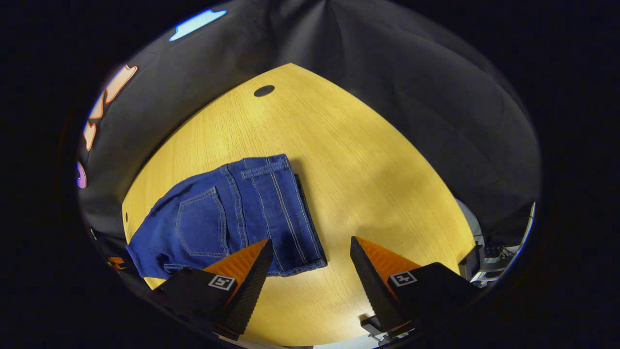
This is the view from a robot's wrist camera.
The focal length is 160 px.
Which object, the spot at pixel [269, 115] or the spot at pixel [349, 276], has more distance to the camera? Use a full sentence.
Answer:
Measured from the camera, the farther of the spot at pixel [269, 115] and the spot at pixel [349, 276] is the spot at pixel [269, 115].
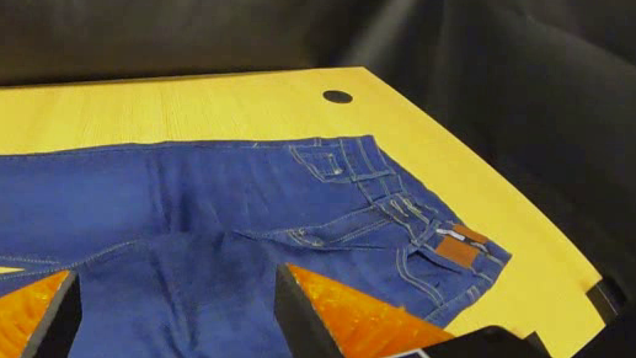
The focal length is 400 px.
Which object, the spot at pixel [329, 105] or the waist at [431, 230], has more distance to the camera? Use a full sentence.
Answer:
Measured from the camera, the farther of the spot at pixel [329, 105] and the waist at [431, 230] is the spot at pixel [329, 105].
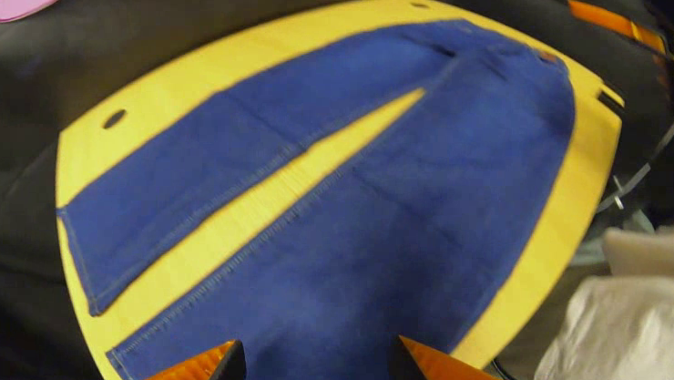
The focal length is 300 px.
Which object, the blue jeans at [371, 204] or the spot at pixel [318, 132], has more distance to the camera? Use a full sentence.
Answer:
Measured from the camera, the farther of the blue jeans at [371, 204] and the spot at pixel [318, 132] is the spot at pixel [318, 132].
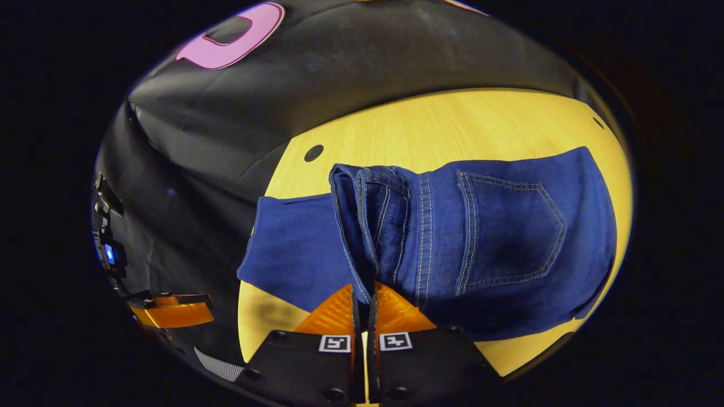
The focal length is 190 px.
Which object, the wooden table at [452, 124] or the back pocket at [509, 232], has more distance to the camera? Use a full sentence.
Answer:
Measured from the camera, the farther of the wooden table at [452, 124] and the back pocket at [509, 232] is the wooden table.
